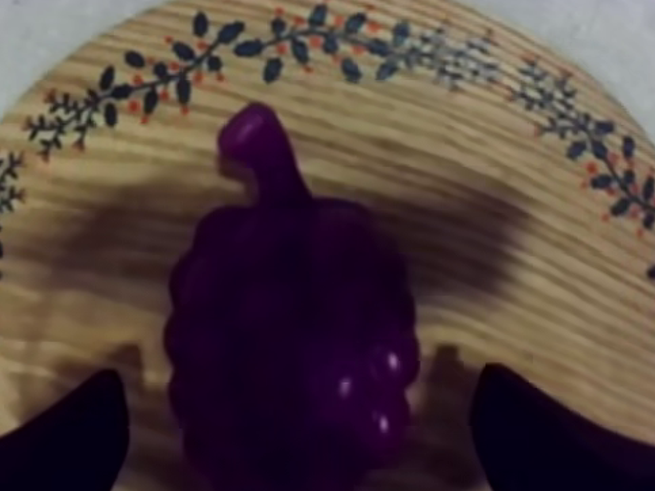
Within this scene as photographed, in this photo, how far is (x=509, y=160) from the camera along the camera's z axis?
0.166 m

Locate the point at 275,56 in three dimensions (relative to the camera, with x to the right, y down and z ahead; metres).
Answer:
(-0.016, -0.062, 0.163)

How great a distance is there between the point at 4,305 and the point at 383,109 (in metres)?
0.159

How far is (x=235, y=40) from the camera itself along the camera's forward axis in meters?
0.162

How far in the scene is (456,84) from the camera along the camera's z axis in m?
0.163

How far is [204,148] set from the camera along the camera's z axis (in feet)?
0.554

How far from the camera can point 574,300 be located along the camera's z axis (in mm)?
171

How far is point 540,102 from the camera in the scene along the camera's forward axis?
162 millimetres

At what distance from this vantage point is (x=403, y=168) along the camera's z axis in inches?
6.63

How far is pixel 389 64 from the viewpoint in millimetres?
163

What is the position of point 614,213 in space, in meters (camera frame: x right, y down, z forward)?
(0.101, -0.011, 0.164)

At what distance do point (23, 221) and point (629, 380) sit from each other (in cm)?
23.7

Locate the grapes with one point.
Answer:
[290, 318]

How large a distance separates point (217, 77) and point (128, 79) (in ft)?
0.105

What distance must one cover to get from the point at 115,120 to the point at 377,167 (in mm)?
91
